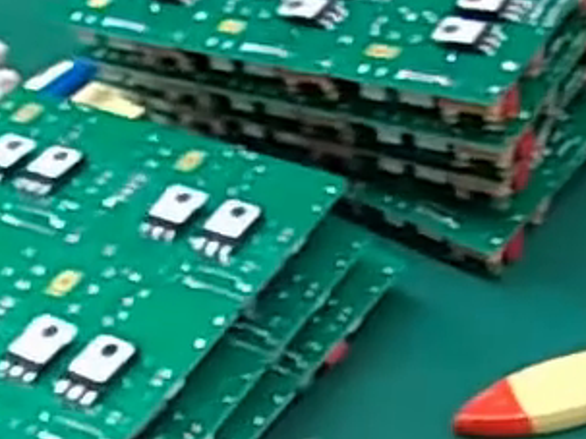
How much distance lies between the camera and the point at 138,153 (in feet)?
1.557

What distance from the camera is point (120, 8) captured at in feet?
1.718

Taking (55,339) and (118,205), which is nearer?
(55,339)

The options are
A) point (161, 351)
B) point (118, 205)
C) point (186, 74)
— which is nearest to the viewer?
point (161, 351)

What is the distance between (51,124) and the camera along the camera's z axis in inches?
19.66

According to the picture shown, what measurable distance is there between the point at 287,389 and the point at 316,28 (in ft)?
0.488

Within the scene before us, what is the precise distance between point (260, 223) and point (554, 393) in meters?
0.122

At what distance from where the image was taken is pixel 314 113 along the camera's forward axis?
0.482 metres

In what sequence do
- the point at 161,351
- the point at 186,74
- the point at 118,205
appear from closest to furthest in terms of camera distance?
1. the point at 161,351
2. the point at 118,205
3. the point at 186,74

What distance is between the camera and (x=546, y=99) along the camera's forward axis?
460mm

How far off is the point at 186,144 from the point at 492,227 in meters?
0.127

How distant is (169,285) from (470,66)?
5.38 inches

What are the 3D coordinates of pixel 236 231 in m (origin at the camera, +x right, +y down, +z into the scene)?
(-0.020, 0.004, 0.424)

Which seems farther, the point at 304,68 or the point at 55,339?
the point at 304,68

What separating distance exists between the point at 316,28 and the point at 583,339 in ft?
0.543

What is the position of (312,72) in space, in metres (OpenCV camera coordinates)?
(0.008, -0.058, 0.461)

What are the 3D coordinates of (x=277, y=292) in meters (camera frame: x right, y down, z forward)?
(-0.005, 0.027, 0.434)

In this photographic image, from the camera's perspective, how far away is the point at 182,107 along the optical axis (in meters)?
0.531

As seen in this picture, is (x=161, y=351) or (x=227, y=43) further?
(x=227, y=43)

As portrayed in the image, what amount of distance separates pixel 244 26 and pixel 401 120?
83 millimetres

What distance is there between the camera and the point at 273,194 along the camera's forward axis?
0.440 metres

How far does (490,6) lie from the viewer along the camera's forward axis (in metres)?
0.455

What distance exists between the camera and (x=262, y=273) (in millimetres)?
410
